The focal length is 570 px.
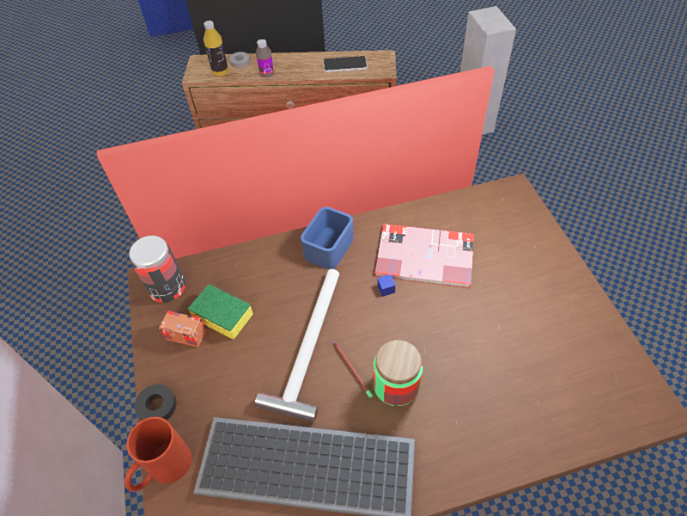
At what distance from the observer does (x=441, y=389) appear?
41.06 inches

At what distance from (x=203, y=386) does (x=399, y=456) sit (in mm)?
385

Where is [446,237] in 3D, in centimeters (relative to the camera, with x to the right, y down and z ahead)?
(22.3, -4.4, 123.8)

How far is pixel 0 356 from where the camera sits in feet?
4.22

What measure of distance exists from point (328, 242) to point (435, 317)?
0.29 meters

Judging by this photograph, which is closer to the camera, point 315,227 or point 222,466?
point 222,466

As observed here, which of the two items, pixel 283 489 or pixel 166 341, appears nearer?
pixel 283 489

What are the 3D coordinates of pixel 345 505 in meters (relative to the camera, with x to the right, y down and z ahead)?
(0.003, 0.397, 0.916)

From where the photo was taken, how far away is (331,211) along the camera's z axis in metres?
1.23

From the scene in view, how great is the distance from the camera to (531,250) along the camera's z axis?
122.4 centimetres

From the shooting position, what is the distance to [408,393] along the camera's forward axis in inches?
38.78

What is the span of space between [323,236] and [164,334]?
39.6cm

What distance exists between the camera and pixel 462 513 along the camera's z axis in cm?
178.5

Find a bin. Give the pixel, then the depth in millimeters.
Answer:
(326, 237), 1264 millimeters

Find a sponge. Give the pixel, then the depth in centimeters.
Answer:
(221, 310), 112.1 centimeters

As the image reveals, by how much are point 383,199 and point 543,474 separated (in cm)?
91.4

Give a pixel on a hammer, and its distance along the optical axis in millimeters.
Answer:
(301, 361), 1060 millimeters

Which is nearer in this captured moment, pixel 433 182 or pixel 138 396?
pixel 138 396

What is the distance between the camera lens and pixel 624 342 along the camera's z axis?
1084mm

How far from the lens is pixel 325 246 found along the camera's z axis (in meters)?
1.25
